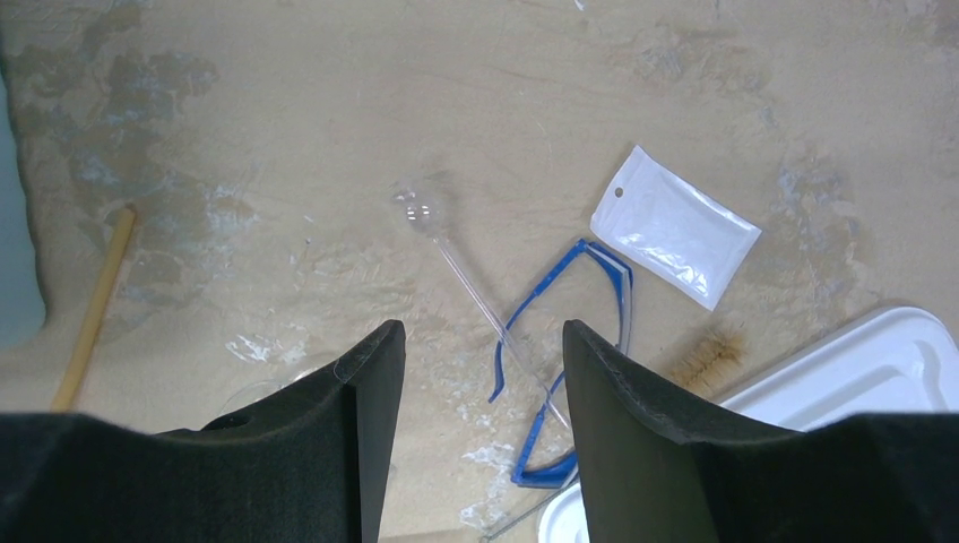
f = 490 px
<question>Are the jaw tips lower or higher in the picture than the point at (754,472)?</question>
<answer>higher</answer>
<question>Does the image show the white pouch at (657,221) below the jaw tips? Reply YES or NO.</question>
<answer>NO</answer>
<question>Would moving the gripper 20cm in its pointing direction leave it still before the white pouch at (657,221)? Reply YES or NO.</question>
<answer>NO</answer>
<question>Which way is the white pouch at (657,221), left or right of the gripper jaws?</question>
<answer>right</answer>
